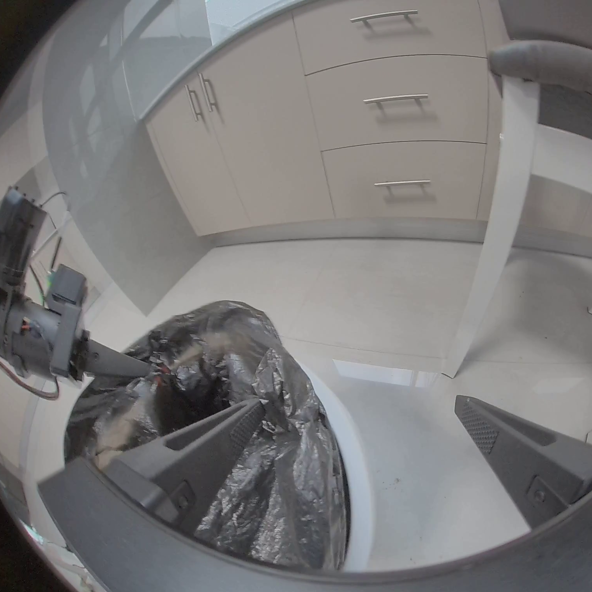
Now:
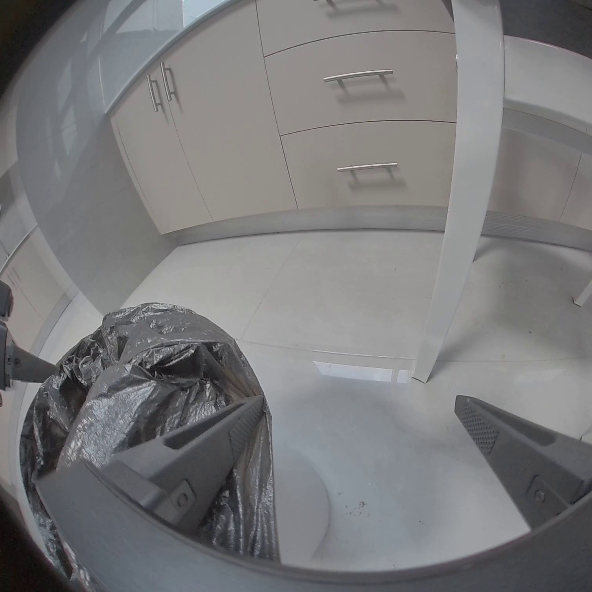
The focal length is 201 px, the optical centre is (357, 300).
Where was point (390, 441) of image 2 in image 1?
[422, 427]
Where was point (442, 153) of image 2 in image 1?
[470, 171]
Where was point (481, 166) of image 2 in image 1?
[507, 218]
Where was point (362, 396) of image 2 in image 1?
[399, 387]
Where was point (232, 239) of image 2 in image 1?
[269, 243]
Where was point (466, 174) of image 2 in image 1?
[497, 223]
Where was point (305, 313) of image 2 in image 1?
[346, 315]
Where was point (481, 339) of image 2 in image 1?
[502, 343]
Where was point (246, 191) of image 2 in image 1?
[286, 200]
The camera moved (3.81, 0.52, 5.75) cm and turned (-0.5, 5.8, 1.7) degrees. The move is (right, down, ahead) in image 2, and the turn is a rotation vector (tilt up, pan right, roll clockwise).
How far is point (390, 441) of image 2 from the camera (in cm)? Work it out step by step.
In image 1: (422, 427)
Lens distortion: too large to triangulate
Estimated depth ≈ 25.3 cm
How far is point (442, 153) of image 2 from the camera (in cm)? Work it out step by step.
In image 1: (470, 171)
Lens distortion: too large to triangulate
Estimated depth ≈ 40.8 cm
